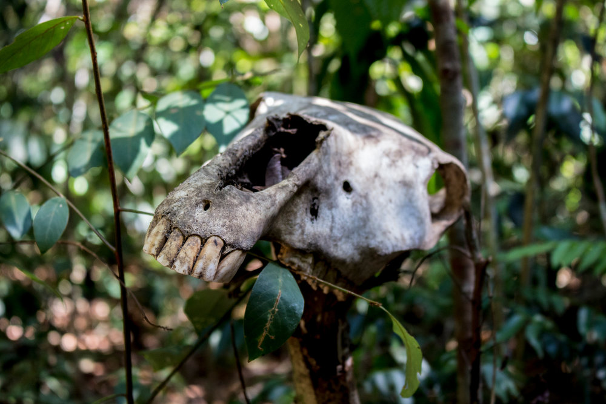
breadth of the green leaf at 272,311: 4 centimetres
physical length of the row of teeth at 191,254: 7 centimetres
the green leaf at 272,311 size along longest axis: 7 centimetres
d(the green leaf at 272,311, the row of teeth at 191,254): 8 centimetres
